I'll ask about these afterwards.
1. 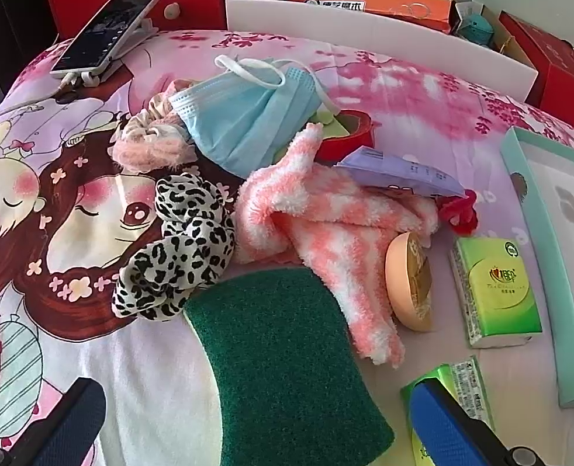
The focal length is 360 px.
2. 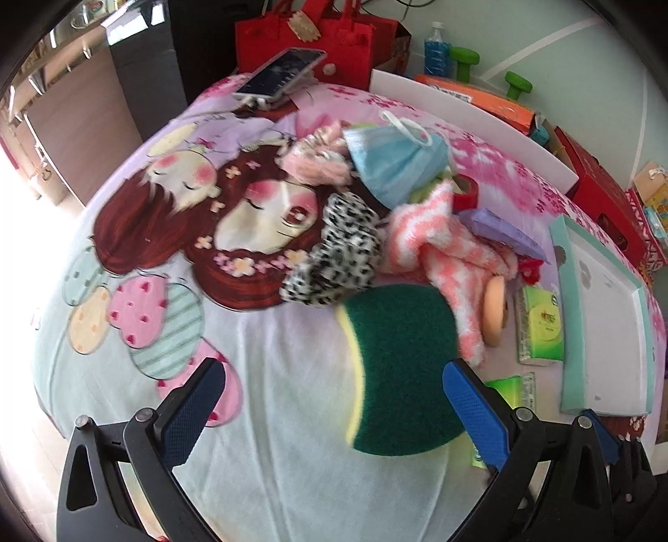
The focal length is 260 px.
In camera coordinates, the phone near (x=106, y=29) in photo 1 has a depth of 330 millimetres.
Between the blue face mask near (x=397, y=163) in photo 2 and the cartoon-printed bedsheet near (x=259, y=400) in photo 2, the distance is 195 millimetres.
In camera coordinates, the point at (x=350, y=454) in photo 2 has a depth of 133 millimetres.
